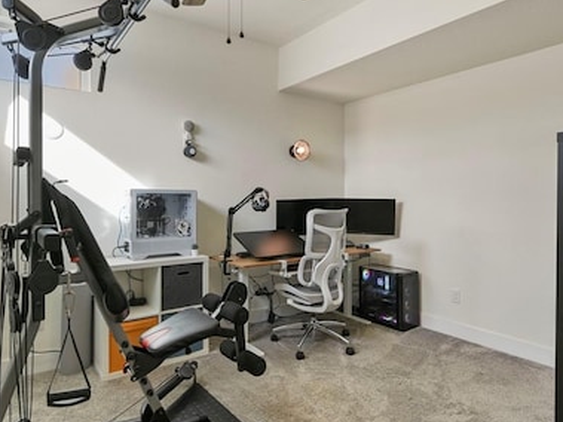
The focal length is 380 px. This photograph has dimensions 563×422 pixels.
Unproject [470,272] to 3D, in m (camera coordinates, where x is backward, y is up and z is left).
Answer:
(-3.60, -0.57, -1.76)

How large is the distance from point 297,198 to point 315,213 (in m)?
1.12

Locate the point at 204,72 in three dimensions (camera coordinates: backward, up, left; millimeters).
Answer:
(-3682, 1363, 759)

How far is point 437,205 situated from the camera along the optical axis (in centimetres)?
385

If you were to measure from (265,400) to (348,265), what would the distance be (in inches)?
73.8

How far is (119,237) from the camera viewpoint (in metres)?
3.26

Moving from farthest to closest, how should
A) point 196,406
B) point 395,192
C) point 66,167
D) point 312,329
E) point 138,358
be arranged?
point 395,192, point 312,329, point 66,167, point 196,406, point 138,358

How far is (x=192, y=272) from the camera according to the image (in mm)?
3148

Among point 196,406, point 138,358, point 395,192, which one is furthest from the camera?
point 395,192

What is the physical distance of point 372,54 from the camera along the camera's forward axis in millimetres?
3095

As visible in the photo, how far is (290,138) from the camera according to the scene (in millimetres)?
4329

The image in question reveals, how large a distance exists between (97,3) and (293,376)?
3.37 m

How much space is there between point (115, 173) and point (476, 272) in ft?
11.0

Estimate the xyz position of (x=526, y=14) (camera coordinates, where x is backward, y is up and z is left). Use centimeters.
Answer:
(-243, 127, -158)

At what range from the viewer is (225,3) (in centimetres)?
317

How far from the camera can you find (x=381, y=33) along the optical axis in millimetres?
2993

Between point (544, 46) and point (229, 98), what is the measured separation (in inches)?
109

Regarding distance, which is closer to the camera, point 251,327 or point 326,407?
point 326,407

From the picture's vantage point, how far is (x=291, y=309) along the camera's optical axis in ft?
14.2

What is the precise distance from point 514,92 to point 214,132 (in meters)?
2.73

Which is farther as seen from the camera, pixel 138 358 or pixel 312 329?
pixel 312 329

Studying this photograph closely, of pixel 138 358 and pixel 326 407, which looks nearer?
pixel 138 358

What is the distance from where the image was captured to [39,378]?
2827mm
